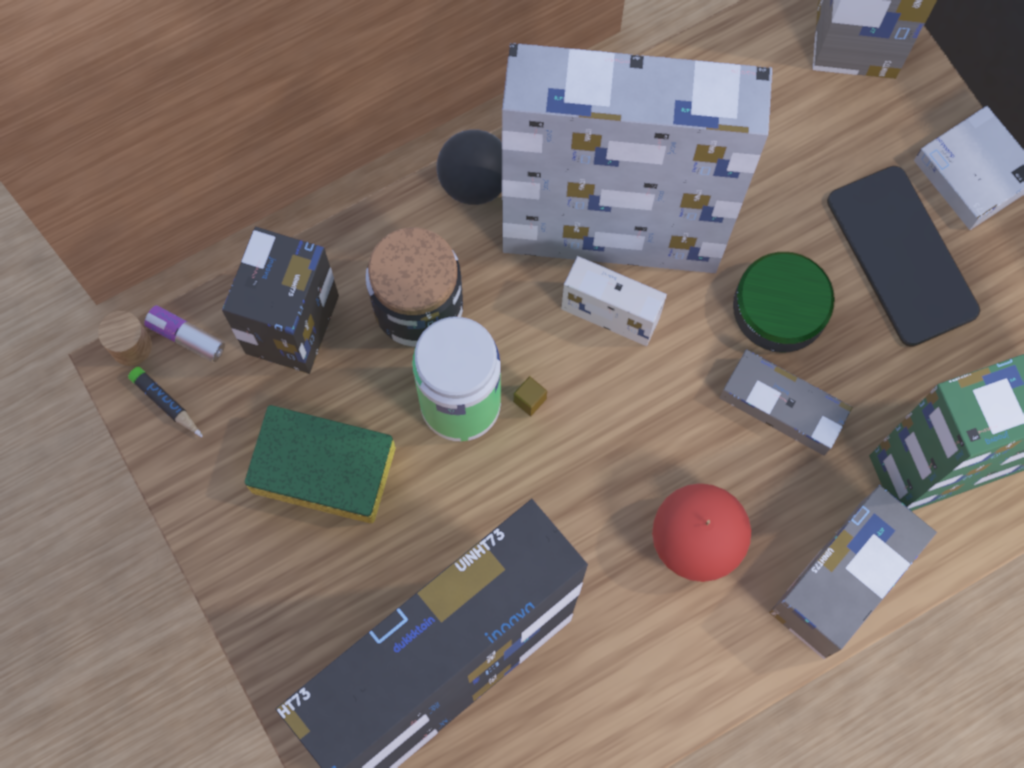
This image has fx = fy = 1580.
How far away from the viewer does the point at (563, 315) sit? Round it.
140 centimetres

Need depth of the point at (555, 100) from the camera. Round it.
114 centimetres

Please determine how far apart the jar at (413, 283) and the box at (853, 573) are. Round it.
43 centimetres

